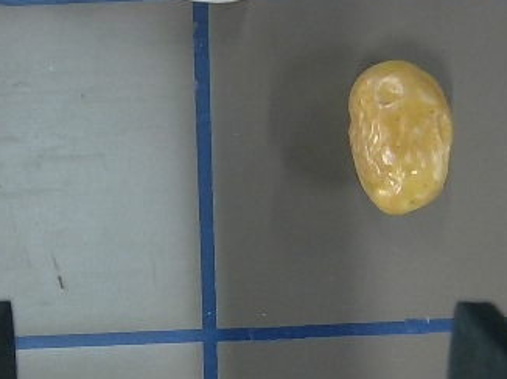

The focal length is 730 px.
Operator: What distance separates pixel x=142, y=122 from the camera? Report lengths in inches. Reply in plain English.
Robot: The distance from the camera to pixel x=142, y=122 is 18.5 in.
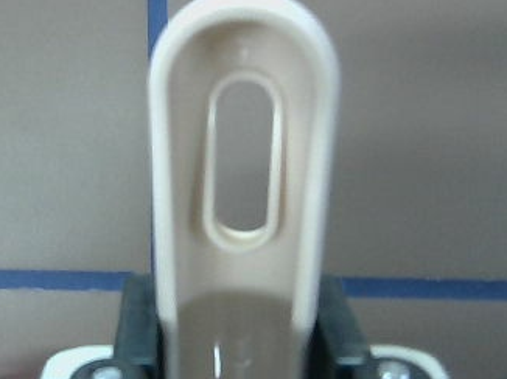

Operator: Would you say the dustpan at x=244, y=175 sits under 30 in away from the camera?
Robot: yes
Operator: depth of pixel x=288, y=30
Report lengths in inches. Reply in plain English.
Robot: The estimated depth of pixel x=288, y=30 from the camera is 4.8 in.
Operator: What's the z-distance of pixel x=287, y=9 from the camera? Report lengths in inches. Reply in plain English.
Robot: The range from the camera to pixel x=287, y=9 is 4.8 in.
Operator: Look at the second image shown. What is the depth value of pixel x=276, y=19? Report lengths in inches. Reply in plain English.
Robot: The distance from the camera to pixel x=276, y=19 is 4.8 in.
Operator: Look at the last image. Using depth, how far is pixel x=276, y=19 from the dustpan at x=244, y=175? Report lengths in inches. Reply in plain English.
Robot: Straight-line distance, pixel x=276, y=19 to the dustpan at x=244, y=175: 8.8 in.
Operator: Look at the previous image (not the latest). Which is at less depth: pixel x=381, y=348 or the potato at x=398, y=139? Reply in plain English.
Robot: Between the potato at x=398, y=139 and pixel x=381, y=348, the nearer to the camera turns out to be the potato at x=398, y=139.
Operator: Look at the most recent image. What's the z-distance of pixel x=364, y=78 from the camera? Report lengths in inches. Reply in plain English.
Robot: From where the picture was taken, pixel x=364, y=78 is about 13.4 in away.
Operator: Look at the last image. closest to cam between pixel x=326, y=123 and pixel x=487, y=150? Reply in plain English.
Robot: From the camera's viewpoint, the closer of pixel x=326, y=123 and pixel x=487, y=150 is pixel x=326, y=123.
